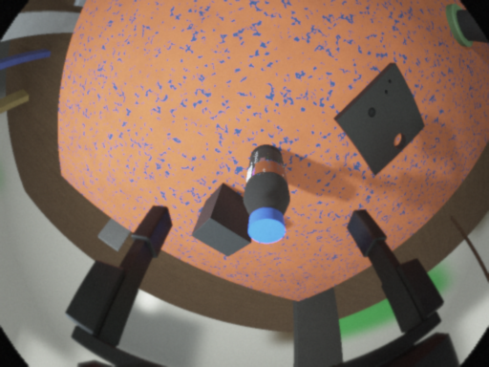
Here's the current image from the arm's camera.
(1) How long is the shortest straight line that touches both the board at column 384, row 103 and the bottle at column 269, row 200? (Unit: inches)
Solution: 3 in.
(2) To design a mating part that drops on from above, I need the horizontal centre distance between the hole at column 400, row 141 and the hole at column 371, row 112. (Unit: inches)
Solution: 3 in.
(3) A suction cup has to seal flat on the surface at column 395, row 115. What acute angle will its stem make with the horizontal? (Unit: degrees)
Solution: 90°.
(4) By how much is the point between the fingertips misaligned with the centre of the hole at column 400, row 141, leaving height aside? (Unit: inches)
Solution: 8 in.
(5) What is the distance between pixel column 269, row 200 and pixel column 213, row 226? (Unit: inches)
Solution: 4 in.
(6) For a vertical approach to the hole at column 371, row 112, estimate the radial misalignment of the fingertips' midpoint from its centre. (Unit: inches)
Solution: 6 in.
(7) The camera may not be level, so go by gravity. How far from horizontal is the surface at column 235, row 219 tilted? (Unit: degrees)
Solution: 90°.
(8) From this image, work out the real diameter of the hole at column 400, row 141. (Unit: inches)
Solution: 1 in.
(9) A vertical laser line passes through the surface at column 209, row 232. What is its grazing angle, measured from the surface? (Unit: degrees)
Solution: 90°.
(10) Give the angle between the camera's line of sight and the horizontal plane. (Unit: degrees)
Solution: 56°.
